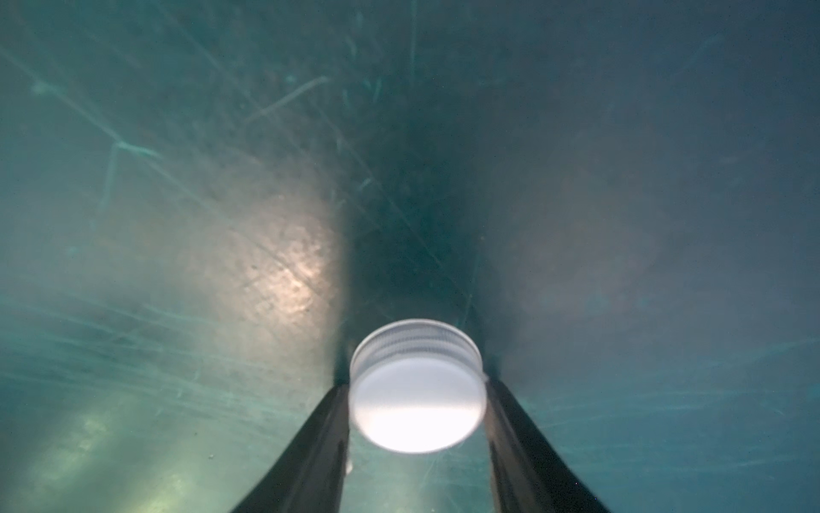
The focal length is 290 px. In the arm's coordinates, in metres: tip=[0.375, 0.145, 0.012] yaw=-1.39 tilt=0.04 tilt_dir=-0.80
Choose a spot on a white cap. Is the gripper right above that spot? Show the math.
White cap: at (417, 375)
Going straight down, the gripper lands at: (426, 406)
Gap right in the picture: about -0.004 m
Gap up in the picture: about 0.025 m
Picture right, in the arm's axes = (cos(yaw), sin(yaw)) = (cos(-1.39), sin(-1.39)) = (0.180, -0.984)
Picture up, in the arm's axes = (-sin(yaw), cos(yaw)) = (0.984, 0.180)
Move = gap right * picture right + gap up * picture up = -0.004 * (0.180, -0.984) + 0.025 * (0.984, 0.180) = (0.024, 0.008) m
Goal = tip + move = (0.375, 0.145) + (0.024, 0.008) = (0.399, 0.153) m
Length of the move = sqrt(0.024^2 + 0.008^2) = 0.025 m
Lined up (within 0.02 m)? 0.025 >= 0.02, so no
